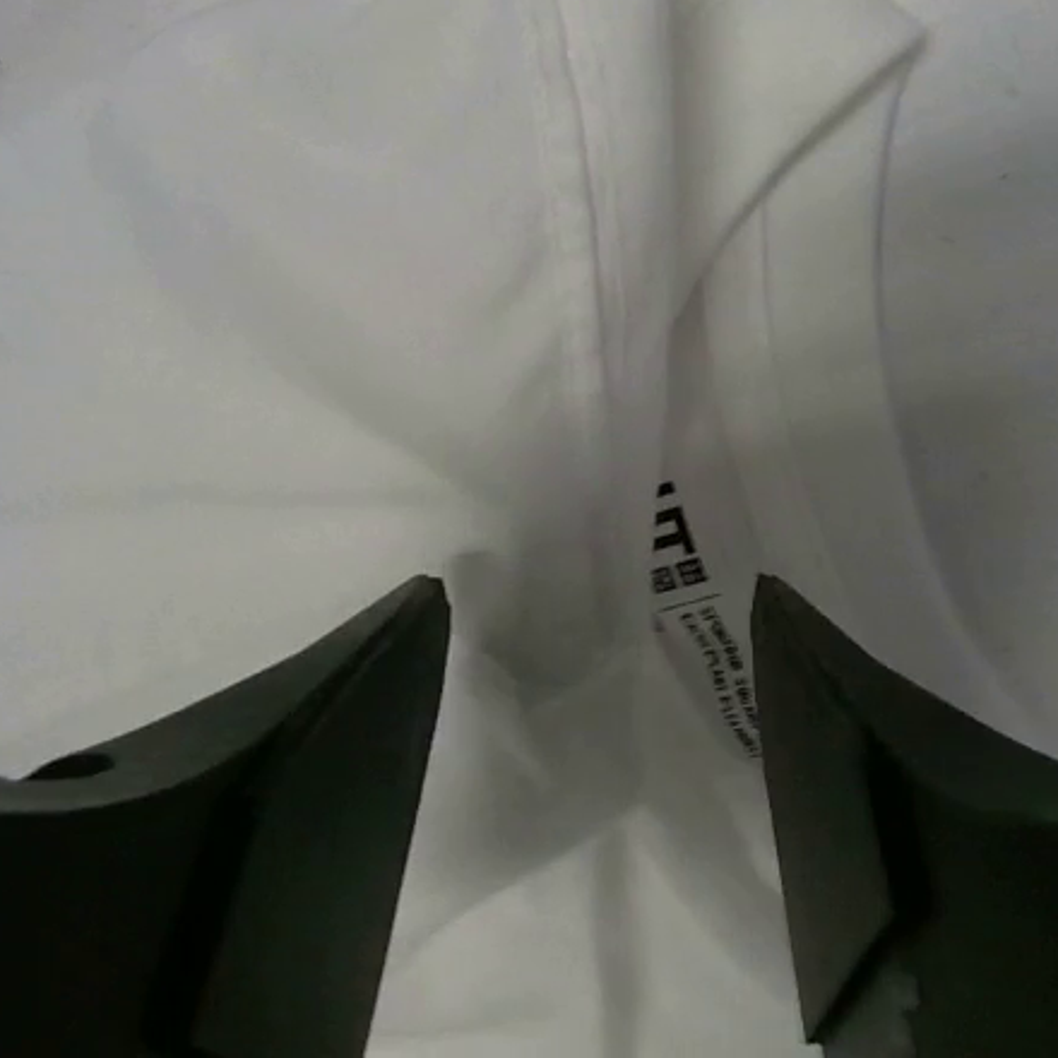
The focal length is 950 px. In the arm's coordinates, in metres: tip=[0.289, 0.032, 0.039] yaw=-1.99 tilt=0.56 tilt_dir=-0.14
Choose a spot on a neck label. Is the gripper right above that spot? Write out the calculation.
Neck label: pixel (698, 602)
Spot straight below the gripper: (625, 541)
Offset right in the image: about 0.013 m
Offset up in the image: about -0.014 m
Image right, in the arm's axes = (cos(yaw), sin(yaw)) = (cos(-1.99), sin(-1.99)) = (-0.407, -0.913)
Image up, in the arm's axes = (-sin(yaw), cos(yaw)) = (0.913, -0.407)
Move = offset right * image right + offset up * image up = 0.013 * (-0.407, -0.913) + (-0.014) * (0.913, -0.407) = (-0.018, -0.006) m
Goal = tip + move = (0.289, 0.032) + (-0.018, -0.006) = (0.271, 0.026) m
Distance to move = sqrt((-0.018)^2 + (-0.006)^2) = 0.019 m
Lined up (within 0.02 m)? 0.019 < 0.02, so yes
